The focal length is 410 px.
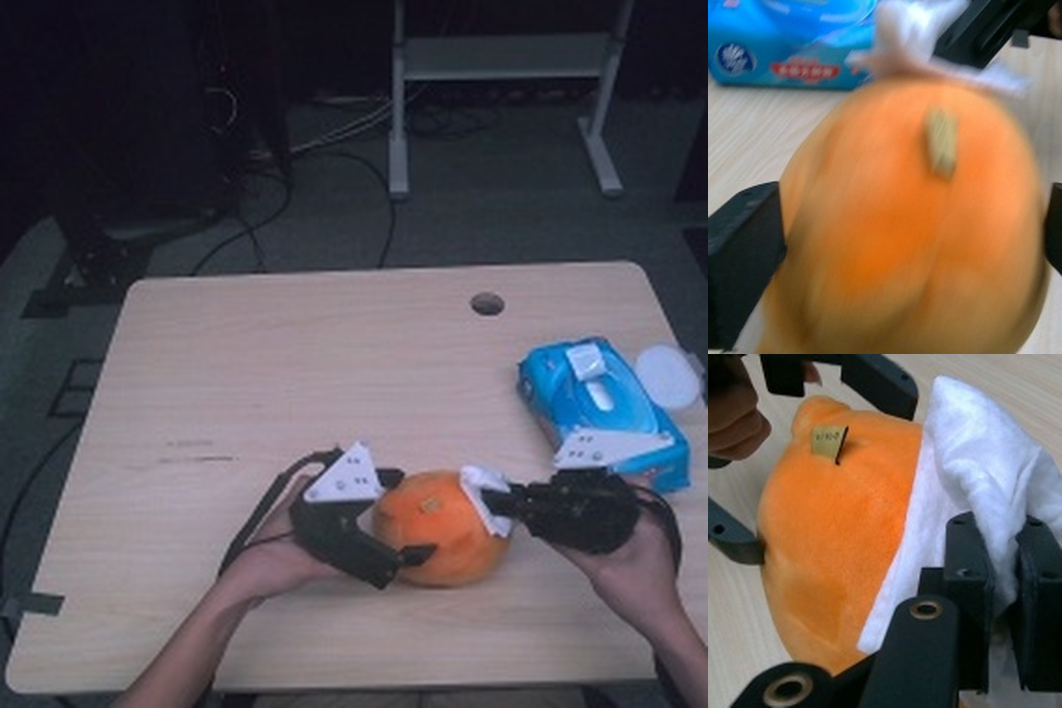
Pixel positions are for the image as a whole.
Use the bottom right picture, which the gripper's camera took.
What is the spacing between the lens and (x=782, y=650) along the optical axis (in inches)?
9.08

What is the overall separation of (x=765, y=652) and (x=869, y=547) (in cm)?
14.8

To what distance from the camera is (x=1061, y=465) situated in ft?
0.81

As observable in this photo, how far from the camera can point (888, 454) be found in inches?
5.14

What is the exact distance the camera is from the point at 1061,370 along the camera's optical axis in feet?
1.02

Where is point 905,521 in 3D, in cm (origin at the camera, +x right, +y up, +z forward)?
(0.6, 0.3, 11.1)

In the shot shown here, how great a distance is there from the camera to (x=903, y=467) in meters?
0.12

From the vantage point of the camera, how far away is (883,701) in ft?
0.17

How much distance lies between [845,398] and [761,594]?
20.2 cm

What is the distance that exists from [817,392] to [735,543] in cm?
29.2

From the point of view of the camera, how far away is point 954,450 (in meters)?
0.11

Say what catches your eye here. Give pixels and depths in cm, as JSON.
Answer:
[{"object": "white wipe", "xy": [997, 467], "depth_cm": 10.4}]

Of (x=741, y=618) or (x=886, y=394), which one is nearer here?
(x=886, y=394)

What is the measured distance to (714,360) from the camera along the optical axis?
0.589 ft

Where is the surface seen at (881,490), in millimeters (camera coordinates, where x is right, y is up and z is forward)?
(-1, 12, 118)

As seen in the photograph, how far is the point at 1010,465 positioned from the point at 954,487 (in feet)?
0.05

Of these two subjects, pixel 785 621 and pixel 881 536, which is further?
pixel 785 621

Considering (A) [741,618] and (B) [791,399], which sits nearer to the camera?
(A) [741,618]
